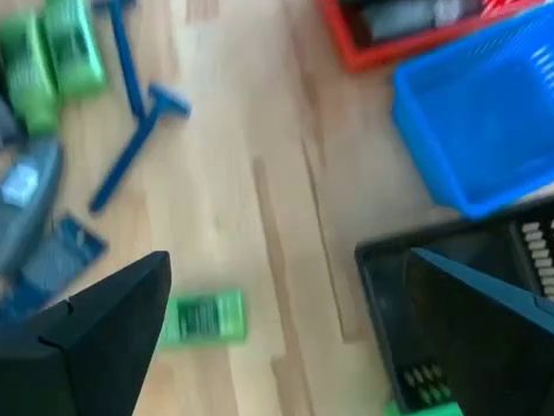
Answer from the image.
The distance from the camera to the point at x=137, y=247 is 11.7 inches.
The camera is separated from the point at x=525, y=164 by 12.3 inches.
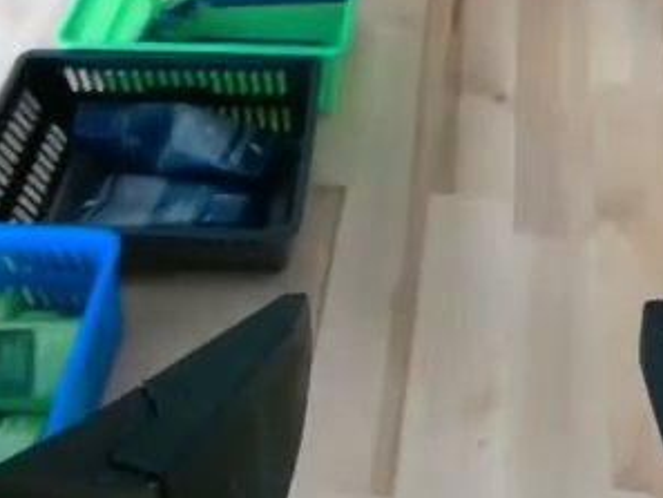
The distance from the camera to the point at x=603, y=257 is 13.7 inches.
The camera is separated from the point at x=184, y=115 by 15.0 inches.
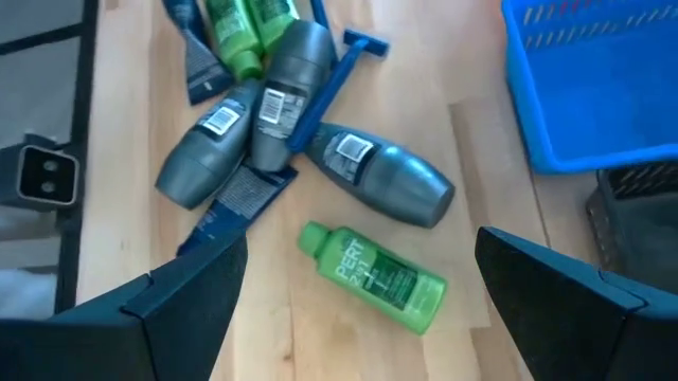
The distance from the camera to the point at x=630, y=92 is 9.1 inches.
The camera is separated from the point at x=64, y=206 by 11.2 inches.
